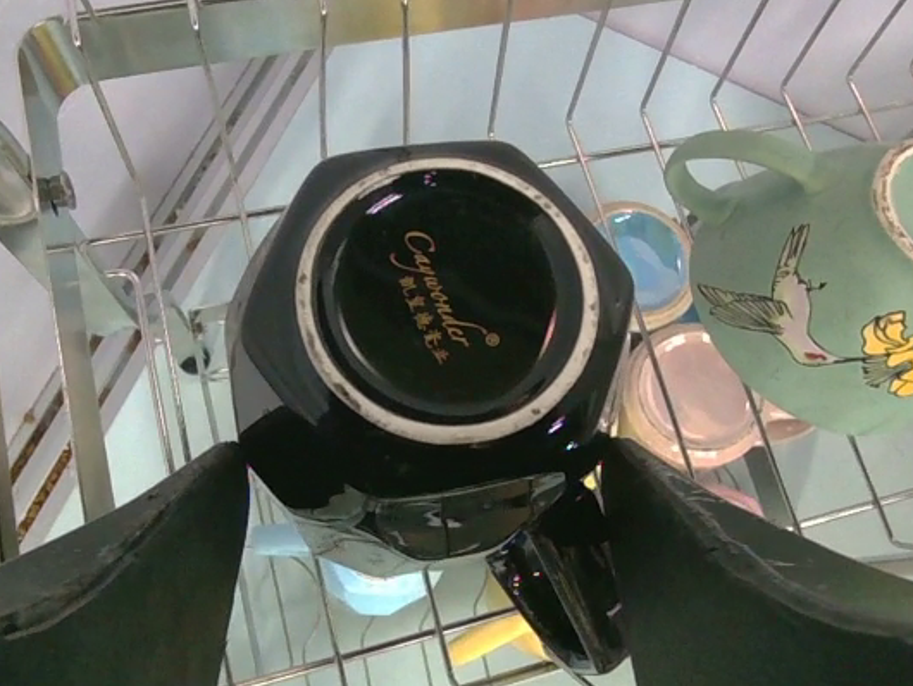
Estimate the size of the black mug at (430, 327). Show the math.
Physical size ≈ 7.4 cm
Endpoints: (427, 144), (436, 565)
Size in pixels = √((436 - 427)² + (565 - 144)²) = 421 px
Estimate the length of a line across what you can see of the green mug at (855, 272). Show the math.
Physical size ≈ 8.5 cm
Endpoints: (847, 433), (863, 146)
Size in pixels = √((863 - 847)² + (433 - 146)²) = 287 px
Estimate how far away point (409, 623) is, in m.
0.494
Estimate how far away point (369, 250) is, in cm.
11.9
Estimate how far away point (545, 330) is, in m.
0.116
